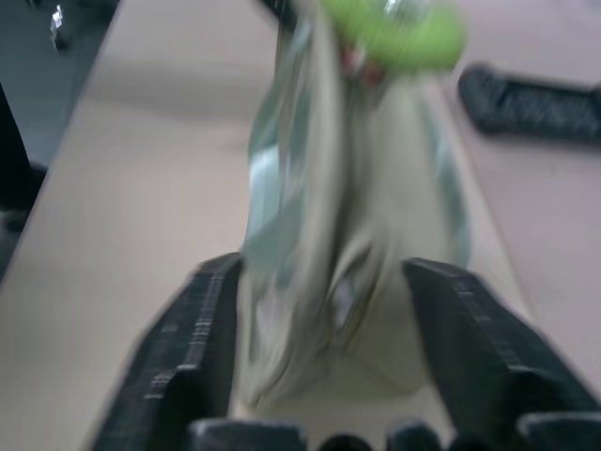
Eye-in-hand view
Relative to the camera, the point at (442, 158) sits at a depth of 128 millimeters.
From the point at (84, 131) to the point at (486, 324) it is 351 millimeters.
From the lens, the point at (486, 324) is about 67 millimeters away.
